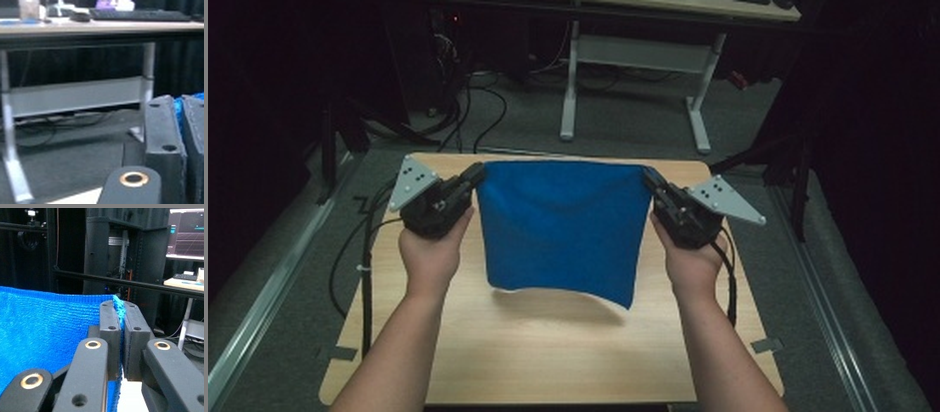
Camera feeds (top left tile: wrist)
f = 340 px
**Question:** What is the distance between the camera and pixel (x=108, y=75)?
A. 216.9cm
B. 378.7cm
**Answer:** A. 216.9cm

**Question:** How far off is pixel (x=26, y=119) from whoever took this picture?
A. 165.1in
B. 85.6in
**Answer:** B. 85.6in

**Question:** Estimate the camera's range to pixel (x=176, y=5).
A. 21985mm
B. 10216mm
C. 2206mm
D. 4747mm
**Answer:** C. 2206mm

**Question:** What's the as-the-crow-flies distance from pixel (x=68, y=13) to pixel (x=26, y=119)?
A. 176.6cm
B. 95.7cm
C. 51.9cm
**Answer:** B. 95.7cm

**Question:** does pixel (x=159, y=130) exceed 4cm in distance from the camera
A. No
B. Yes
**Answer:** B. Yes

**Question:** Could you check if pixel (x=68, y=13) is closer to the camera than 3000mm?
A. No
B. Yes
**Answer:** B. Yes

